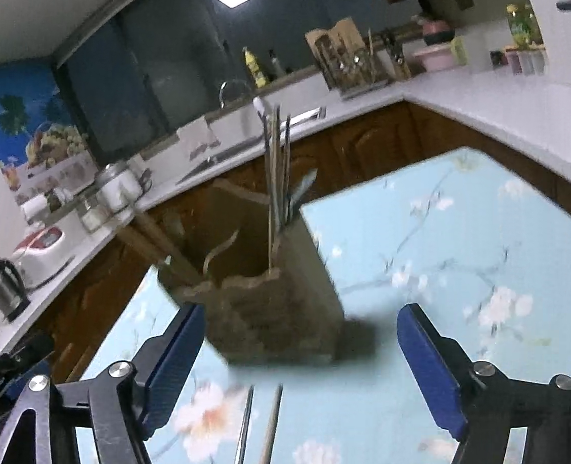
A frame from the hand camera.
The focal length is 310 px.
1. Which is at a greater distance from the camera, point [57, 101] or the floral tablecloth at [519, 281]?
Point [57, 101]
2. how far away is point [215, 348] from the camera in this shot
Use cm.
Roughly 33.0 centimeters
3. which one closer to camera, point [114, 30] or the wooden chopstick at [264, 457]?
The wooden chopstick at [264, 457]
